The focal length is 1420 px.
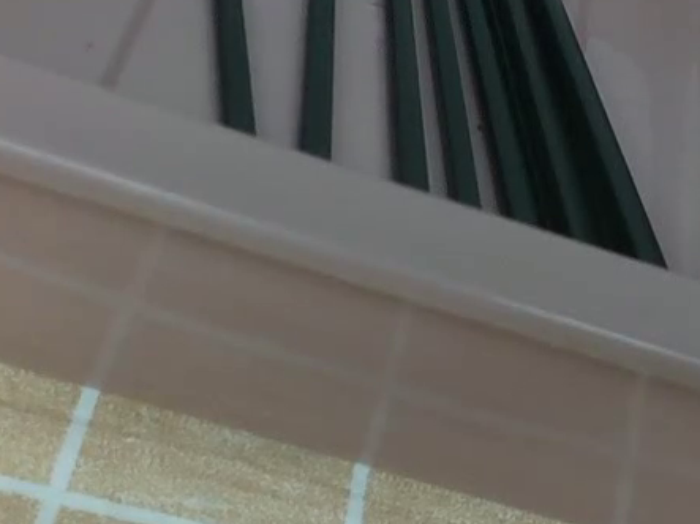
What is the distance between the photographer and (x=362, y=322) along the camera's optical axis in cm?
18.8

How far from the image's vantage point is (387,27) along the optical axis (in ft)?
1.05

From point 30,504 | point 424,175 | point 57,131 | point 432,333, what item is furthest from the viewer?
point 424,175

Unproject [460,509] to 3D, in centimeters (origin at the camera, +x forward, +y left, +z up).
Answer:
(24.6, -1.9, -4.3)

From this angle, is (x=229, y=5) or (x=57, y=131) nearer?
(x=57, y=131)

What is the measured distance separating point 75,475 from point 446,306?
0.10m

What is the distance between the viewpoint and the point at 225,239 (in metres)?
0.15

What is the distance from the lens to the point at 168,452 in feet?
0.78

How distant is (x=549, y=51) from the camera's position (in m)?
0.32

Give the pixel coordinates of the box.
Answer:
(400, 256)

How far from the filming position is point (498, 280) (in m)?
0.16

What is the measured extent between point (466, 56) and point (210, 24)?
0.193 feet

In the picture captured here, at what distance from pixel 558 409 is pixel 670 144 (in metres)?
0.14

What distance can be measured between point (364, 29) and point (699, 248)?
0.09 metres

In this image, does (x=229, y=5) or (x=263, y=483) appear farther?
(x=229, y=5)

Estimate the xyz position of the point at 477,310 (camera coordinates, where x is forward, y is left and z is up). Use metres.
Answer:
(0.157, -0.014, -0.005)

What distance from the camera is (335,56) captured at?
12.22 inches

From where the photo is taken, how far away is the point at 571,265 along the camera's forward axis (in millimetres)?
161
